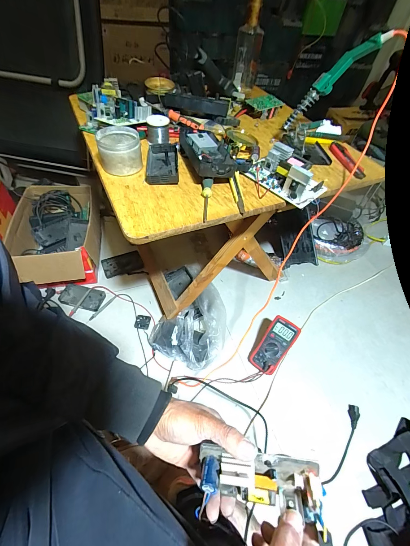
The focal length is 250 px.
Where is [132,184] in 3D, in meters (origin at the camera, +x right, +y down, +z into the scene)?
(-0.144, -0.176, 0.500)

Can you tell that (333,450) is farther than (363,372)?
No

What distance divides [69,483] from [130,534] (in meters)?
0.082

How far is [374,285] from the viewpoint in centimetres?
108.7

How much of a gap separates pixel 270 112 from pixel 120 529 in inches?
36.05

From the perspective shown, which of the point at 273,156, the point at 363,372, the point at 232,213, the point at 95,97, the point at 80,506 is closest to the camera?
the point at 80,506

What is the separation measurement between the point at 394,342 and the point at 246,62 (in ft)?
3.510

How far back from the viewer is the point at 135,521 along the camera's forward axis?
260 millimetres

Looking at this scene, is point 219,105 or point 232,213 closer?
point 232,213

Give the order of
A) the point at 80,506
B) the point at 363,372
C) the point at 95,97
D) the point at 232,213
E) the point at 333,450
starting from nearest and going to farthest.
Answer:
the point at 80,506, the point at 232,213, the point at 95,97, the point at 333,450, the point at 363,372

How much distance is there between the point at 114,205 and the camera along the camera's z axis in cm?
45.8

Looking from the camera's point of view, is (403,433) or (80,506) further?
(403,433)

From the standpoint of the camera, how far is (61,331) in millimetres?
298

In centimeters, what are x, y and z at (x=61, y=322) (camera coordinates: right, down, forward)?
(-17.7, 6.1, 31.1)

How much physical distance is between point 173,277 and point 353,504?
2.770 ft

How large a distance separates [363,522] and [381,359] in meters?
0.468

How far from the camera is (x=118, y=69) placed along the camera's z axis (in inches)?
45.14

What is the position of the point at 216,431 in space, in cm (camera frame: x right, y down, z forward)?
(1.3, 17.5, 28.0)

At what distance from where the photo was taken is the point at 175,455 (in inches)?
12.70

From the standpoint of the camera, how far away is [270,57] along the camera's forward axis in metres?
1.303

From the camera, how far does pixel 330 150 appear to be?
0.656m

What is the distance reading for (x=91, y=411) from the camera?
0.287 metres

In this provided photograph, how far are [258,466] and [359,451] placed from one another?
2.147ft
